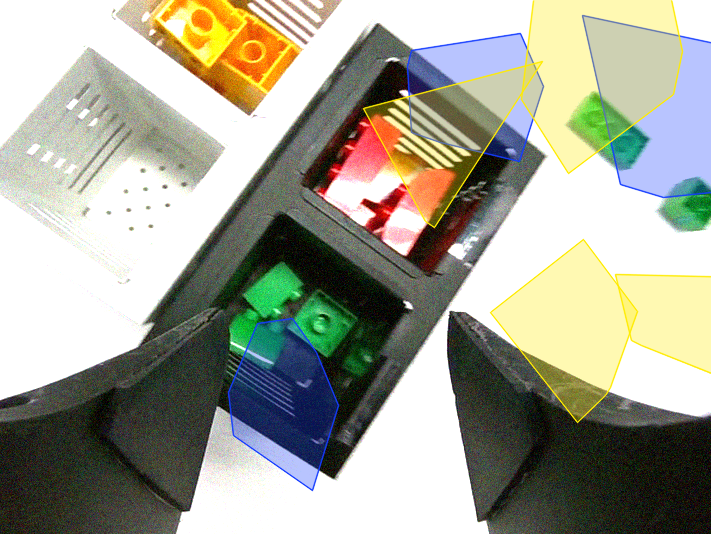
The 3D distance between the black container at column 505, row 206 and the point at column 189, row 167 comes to 20.2 cm.
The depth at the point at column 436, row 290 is 22.1 cm.
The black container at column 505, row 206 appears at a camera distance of 22.8 cm.
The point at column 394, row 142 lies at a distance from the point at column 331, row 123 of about 5.8 cm.
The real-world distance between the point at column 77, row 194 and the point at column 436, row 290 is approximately 21.7 cm.
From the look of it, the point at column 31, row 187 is 22.8 cm from the camera.
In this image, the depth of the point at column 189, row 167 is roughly 30.6 cm.
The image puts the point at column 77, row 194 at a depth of 27.3 cm.
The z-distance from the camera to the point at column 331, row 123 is 21.5 cm.
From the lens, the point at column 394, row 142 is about 26.3 cm away.
